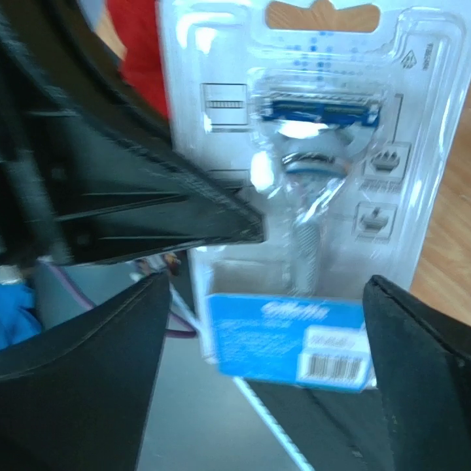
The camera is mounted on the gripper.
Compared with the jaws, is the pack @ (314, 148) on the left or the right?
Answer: For the pack @ (314, 148), it's right.
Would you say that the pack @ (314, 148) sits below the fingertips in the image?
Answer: No.
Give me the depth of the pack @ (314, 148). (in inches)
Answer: It's 5.9 inches away.
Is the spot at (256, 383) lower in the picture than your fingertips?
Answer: Yes.
